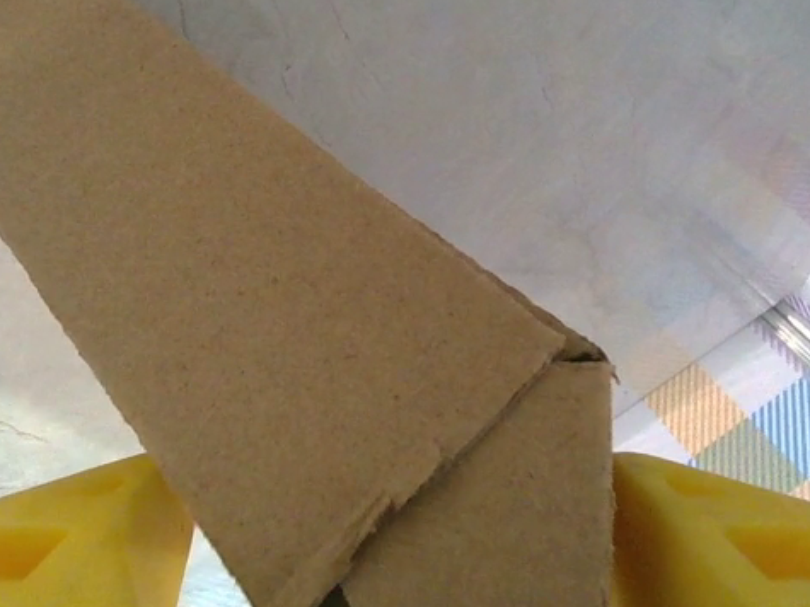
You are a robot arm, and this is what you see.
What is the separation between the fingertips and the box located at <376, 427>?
About 0.03 metres.

